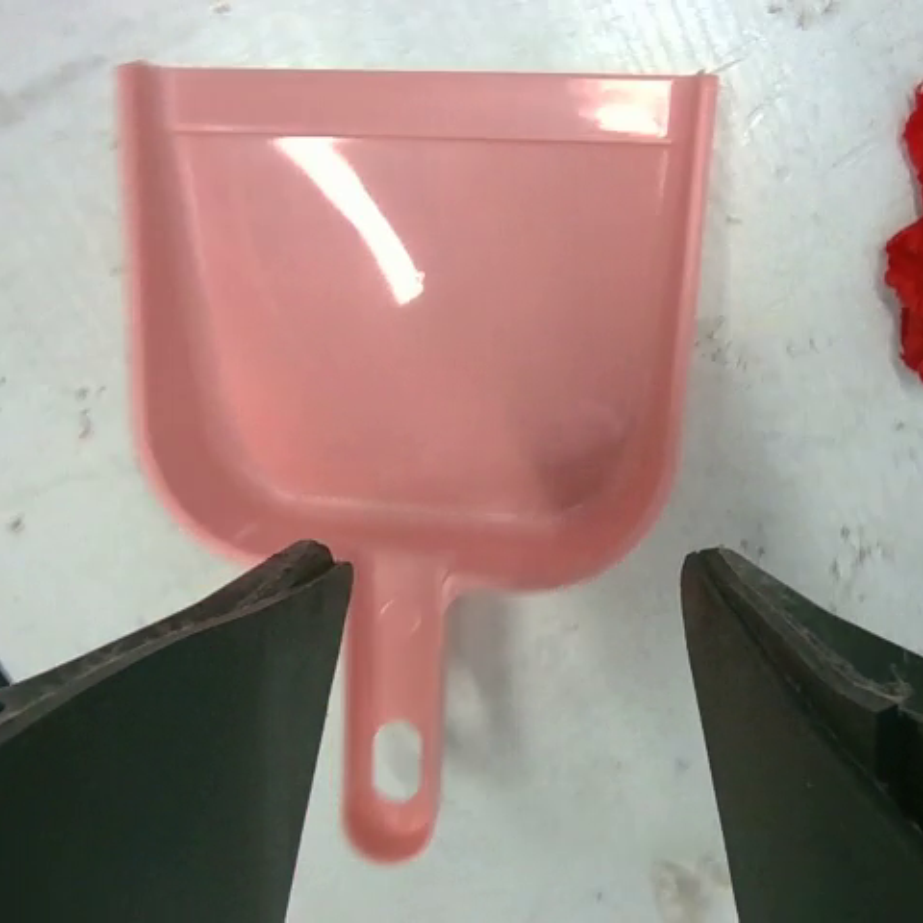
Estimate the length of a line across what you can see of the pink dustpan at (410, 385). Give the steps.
Real size ≈ 20.8 cm
Edges: (401, 860), (417, 72)
Size in the image = √((417 - 401)² + (860 - 72)²) = 788 px
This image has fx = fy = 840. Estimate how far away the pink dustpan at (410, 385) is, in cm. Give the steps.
Distance = focal length × real size / size in the image = 840 × 20.8 / 788 = 22.2 cm
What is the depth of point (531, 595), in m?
0.250
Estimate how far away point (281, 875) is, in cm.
11.5
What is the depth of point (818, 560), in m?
0.237
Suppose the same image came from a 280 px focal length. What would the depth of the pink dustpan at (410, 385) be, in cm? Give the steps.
Distance = focal length × real size / size in the image = 280 × 20.8 / 788 = 7.4 cm
